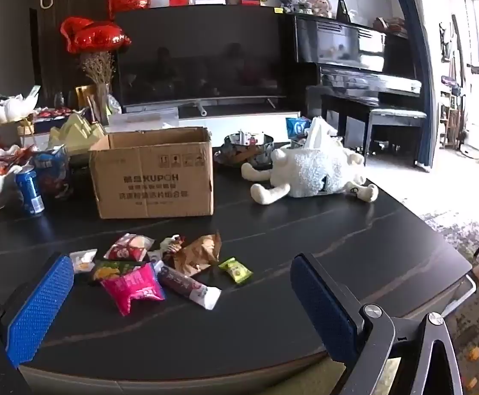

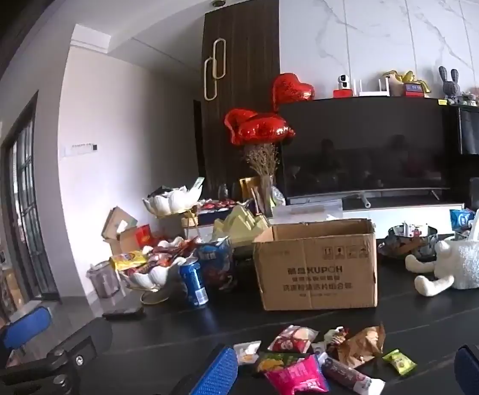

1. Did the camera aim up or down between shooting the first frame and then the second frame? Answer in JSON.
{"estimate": "up"}
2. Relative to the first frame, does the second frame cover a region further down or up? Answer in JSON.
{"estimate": "up"}
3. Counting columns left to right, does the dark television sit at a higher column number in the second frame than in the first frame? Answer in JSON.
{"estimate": "yes"}
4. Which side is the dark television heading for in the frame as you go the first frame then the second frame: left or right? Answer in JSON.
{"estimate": "right"}
